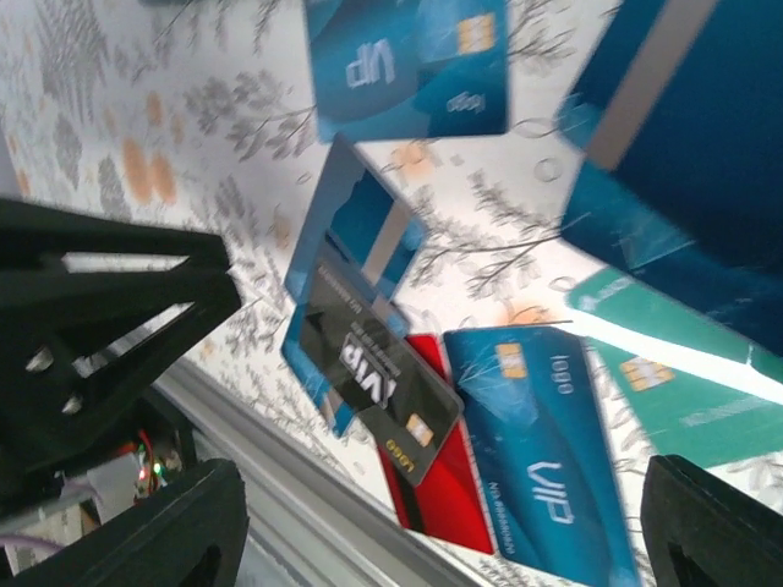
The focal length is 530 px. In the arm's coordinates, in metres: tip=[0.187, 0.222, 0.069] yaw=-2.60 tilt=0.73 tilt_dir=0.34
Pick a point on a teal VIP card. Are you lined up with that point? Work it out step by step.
Teal VIP card: at (723, 421)
Going straight down, the gripper lands at: (608, 369)
Gap right in the image ≈ 0.029 m
Gap up in the image ≈ -0.004 m
Image right, in the arm's axes = (cos(yaw), sin(yaw)) = (cos(-2.60), sin(-2.60)) = (-0.857, -0.516)
Image up, in the arm's axes = (-sin(yaw), cos(yaw)) = (0.516, -0.857)
Move = gap right × image right + gap up × image up = 0.029 × (-0.857, -0.516) + (-0.004) × (0.516, -0.857) = (-0.027, -0.012) m
New position = tip + move = (0.187, 0.222) + (-0.027, -0.012) = (0.160, 0.210) m
Distance to move = √((-0.027)² + (-0.012)²) = 0.030 m
Lined up (within 0.02 m)? 0.030 ≥ 0.02, so no
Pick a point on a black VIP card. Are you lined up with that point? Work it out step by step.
Black VIP card: at (399, 396)
Going straight down, the gripper lands at: (608, 369)
Gap right in the image ≈ -0.080 m
Gap up in the image ≈ -0.035 m
Image right, in the arm's axes = (cos(yaw), sin(yaw)) = (cos(-2.60), sin(-2.60)) = (-0.857, -0.516)
Image up, in the arm's axes = (-sin(yaw), cos(yaw)) = (0.516, -0.857)
Move = gap right × image right + gap up × image up = -0.080 × (-0.857, -0.516) + (-0.035) × (0.516, -0.857) = (0.050, 0.071) m
New position = tip + move = (0.187, 0.222) + (0.050, 0.071) = (0.237, 0.293) m
Distance to move = √(0.050² + 0.071²) = 0.087 m
Lined up (within 0.02 m)? 0.087 ≥ 0.02, so no
